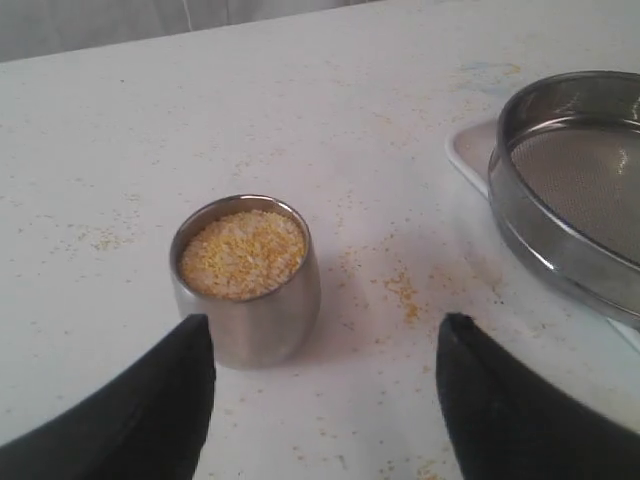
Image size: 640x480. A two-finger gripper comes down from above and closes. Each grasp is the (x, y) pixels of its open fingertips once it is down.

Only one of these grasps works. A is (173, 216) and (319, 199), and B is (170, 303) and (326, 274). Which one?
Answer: B

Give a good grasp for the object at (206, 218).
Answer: [[161, 306], [331, 267]]

